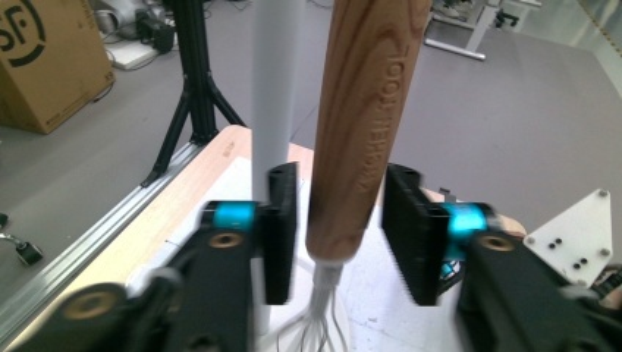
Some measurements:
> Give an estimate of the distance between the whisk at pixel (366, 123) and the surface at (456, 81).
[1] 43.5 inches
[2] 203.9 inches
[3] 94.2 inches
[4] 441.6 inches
3
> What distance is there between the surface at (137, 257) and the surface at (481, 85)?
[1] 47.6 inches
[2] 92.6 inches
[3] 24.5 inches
2
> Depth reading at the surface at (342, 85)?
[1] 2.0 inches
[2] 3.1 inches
2
